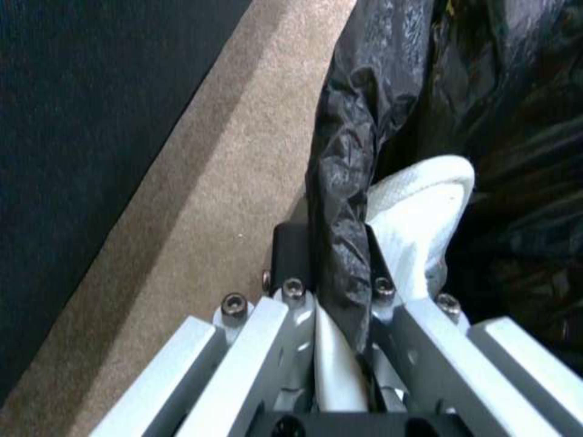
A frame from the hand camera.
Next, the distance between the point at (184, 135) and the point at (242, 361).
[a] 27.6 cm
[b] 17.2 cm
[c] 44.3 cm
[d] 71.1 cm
[c]
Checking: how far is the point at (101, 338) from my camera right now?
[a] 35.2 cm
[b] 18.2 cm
[a]
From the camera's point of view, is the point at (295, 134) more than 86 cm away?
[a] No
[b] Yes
[a]
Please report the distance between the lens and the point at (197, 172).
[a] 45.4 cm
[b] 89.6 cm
[a]
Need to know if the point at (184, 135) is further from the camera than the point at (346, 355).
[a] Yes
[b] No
[a]
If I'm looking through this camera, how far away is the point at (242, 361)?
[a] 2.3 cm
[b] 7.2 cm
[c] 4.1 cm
[b]
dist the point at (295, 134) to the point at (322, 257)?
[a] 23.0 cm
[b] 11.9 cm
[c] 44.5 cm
[c]
